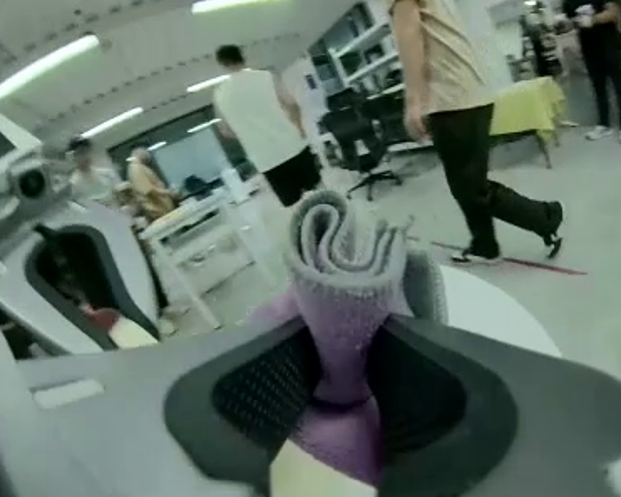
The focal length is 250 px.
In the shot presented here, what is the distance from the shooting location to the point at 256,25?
3.08 meters

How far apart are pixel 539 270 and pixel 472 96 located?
85.5 centimetres

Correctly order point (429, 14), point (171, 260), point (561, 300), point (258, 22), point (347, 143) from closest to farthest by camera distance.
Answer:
point (429, 14) → point (561, 300) → point (171, 260) → point (347, 143) → point (258, 22)

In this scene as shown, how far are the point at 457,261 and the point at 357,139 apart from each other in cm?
163.6

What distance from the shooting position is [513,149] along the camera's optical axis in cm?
184.2

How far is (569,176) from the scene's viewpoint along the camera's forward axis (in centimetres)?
116.9

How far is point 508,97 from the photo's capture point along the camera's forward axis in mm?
1260

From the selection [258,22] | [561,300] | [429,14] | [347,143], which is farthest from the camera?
[258,22]

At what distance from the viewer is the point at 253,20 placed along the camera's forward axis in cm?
286.7

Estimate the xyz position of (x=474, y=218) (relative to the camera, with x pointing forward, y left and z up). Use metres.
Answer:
(0.972, -0.720, 0.108)

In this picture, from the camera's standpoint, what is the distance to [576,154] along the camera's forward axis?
1262 millimetres

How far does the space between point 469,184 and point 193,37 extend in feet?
13.49

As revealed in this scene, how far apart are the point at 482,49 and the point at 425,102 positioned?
242.0 centimetres

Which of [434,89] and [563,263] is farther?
[563,263]

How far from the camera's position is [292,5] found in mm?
2719

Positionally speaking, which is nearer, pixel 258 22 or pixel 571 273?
pixel 571 273

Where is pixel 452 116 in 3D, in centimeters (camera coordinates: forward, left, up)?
(72.6, -50.5, 45.8)

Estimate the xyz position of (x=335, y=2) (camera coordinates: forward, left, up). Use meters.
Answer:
(2.856, -0.281, 3.906)

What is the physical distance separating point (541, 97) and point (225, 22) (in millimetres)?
3953

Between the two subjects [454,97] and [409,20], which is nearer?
[409,20]

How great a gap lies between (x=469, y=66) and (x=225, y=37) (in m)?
4.16

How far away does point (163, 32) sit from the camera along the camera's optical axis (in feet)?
7.61

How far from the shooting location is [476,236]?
1053 millimetres
